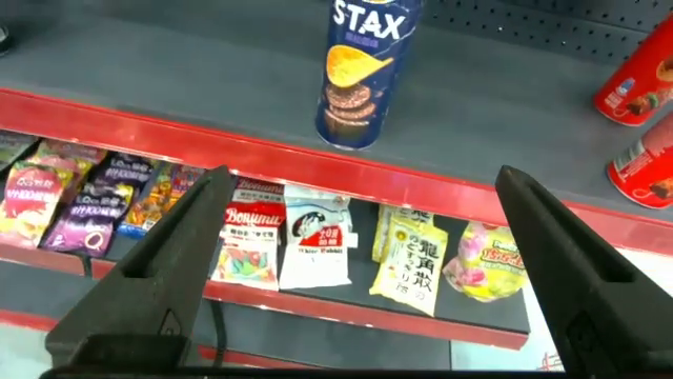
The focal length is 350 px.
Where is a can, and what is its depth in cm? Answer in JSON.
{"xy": [372, 24], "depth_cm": 23.2}
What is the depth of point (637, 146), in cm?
35.7
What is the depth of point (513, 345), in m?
0.71
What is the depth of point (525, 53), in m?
0.53
